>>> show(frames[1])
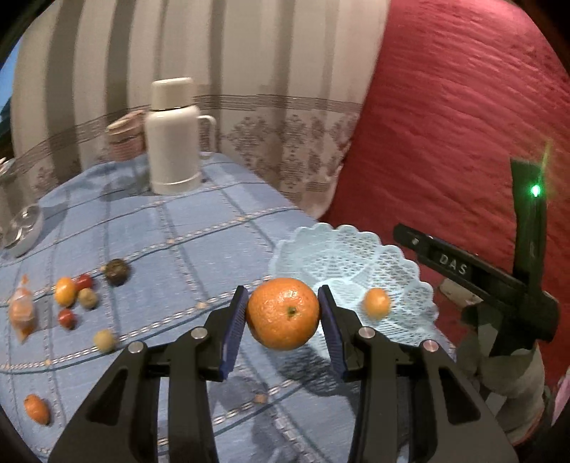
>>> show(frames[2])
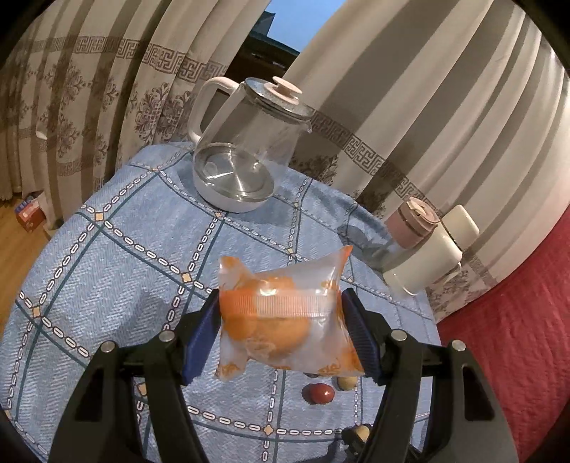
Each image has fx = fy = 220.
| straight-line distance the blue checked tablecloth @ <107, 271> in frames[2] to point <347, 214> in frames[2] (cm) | 48.0 |
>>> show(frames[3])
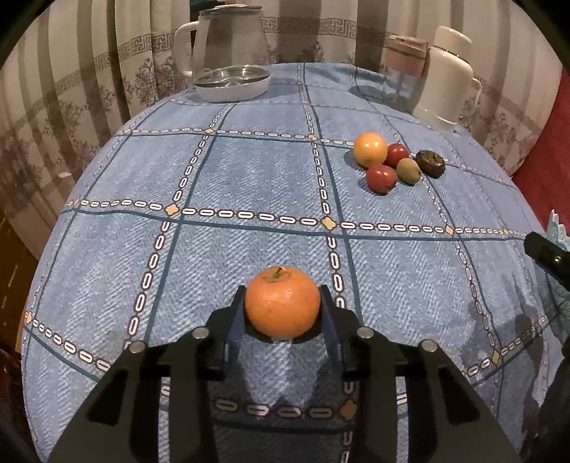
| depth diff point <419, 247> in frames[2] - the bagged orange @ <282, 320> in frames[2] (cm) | 31.5 |
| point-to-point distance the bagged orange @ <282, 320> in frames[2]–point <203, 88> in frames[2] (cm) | 35.0 |
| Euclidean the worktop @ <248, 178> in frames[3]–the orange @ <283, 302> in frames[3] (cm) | 13.2 |
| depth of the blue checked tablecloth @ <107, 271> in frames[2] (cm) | 16.5 |
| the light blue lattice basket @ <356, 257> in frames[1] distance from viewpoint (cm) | 31.8 |
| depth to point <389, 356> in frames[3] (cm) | 6.0 |
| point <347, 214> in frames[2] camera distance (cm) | 50.5 |
